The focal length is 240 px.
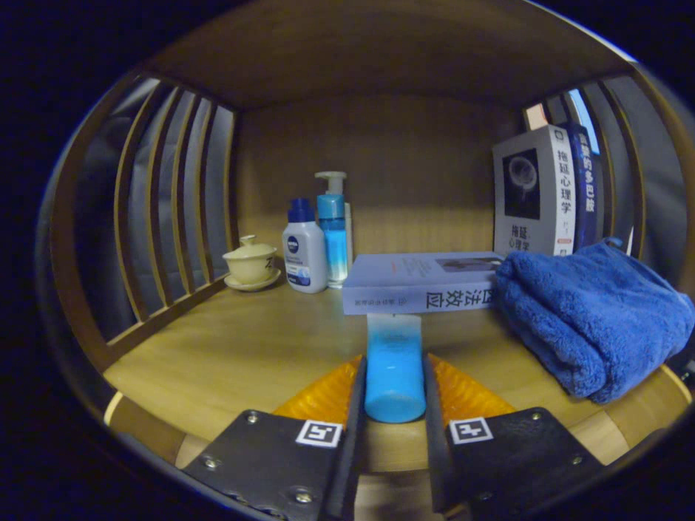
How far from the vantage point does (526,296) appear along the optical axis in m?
0.145

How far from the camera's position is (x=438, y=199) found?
36.2cm

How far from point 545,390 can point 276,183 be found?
1.479 feet

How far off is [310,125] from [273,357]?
393 mm

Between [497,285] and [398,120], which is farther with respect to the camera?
[398,120]

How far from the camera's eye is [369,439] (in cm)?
8.7

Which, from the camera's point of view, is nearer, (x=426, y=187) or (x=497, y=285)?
(x=497, y=285)

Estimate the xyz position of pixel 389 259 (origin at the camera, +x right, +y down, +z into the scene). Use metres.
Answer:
(0.060, -0.001, 0.349)

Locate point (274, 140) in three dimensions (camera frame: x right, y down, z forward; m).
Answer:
(-0.139, -0.240, 0.363)

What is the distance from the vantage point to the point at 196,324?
8.92 inches

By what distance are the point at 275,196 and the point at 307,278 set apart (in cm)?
18.2

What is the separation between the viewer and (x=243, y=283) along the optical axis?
1.088ft

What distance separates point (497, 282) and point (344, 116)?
1.223 ft

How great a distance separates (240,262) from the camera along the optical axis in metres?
0.321

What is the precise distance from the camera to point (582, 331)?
0.078 meters

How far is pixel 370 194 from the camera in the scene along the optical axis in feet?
1.226

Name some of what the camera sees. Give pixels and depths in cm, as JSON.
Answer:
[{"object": "white bottle", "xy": [304, 249], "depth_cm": 31.1}, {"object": "blue tube", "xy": [394, 367], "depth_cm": 11.2}, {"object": "blue pump bottle", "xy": [333, 230], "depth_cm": 33.2}, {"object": "bench", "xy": [250, 349], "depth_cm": 18.3}, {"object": "flat-lying book", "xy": [420, 282], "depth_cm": 23.7}]
